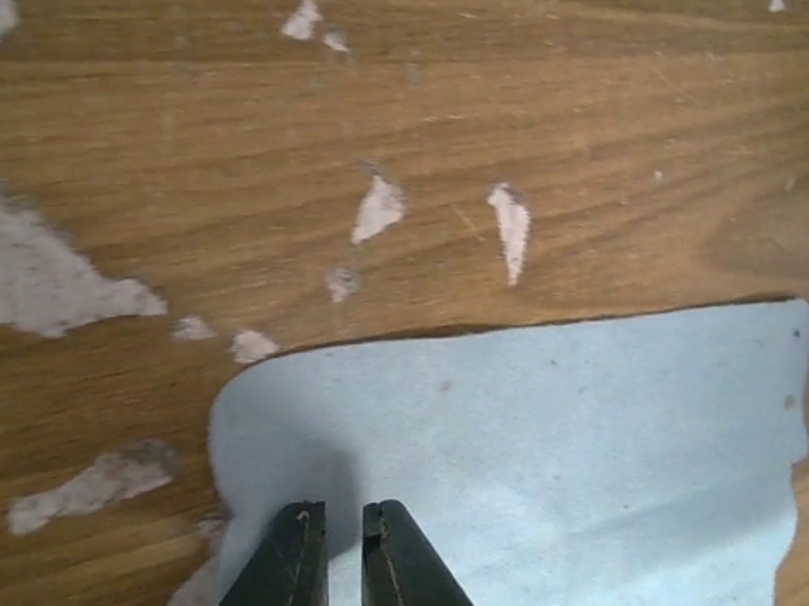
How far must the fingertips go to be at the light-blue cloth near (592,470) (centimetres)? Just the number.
5.2

